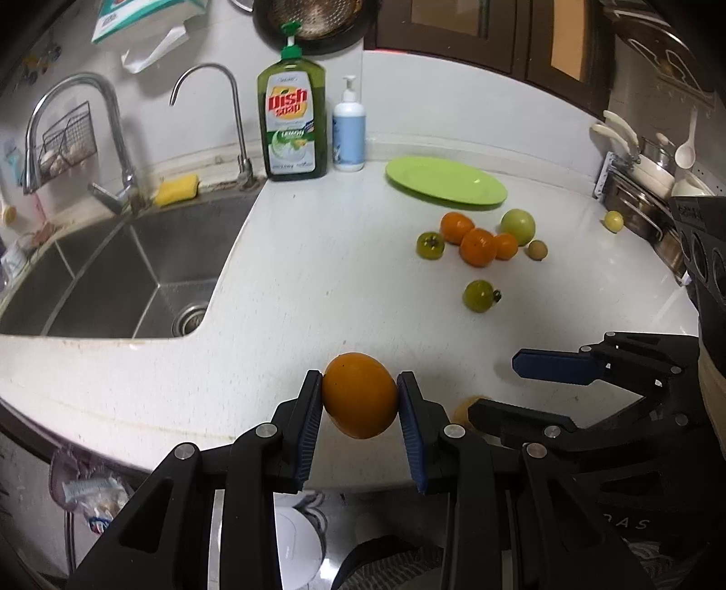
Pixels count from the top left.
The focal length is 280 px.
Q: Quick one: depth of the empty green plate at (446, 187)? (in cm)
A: about 43.6 cm
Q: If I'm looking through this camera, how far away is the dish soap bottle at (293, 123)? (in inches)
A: about 14.4 in
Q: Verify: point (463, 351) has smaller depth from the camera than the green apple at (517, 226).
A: yes
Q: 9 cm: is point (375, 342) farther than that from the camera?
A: yes
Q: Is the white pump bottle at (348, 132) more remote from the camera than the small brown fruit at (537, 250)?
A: yes
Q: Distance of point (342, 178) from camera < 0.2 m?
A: no
